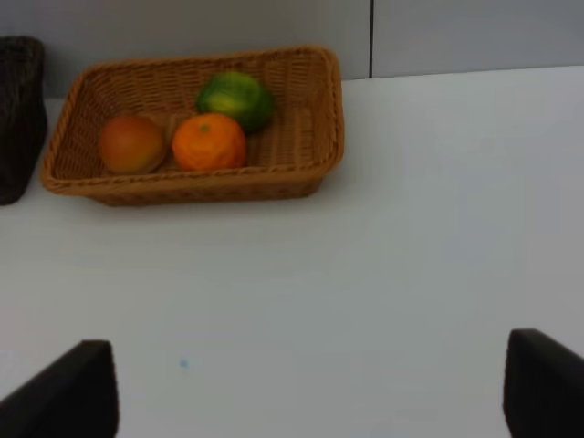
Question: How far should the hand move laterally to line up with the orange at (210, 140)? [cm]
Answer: left 8

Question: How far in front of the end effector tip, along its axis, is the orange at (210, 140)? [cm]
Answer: 42

